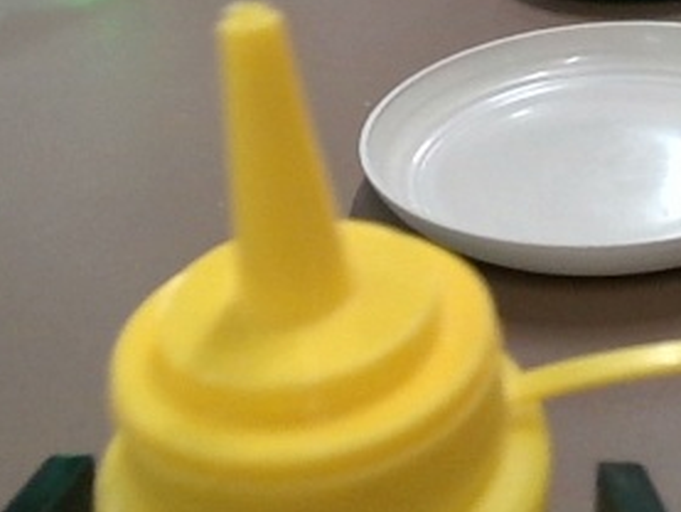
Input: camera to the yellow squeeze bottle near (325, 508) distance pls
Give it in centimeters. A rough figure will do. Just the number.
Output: 8
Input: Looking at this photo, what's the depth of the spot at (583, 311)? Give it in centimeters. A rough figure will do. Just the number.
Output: 32
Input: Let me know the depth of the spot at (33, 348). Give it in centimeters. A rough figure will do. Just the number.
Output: 36
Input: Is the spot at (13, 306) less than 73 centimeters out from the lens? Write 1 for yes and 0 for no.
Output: 1
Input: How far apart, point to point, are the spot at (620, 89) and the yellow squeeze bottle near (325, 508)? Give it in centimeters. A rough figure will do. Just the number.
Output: 40
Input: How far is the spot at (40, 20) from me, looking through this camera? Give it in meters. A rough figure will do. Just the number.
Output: 0.71
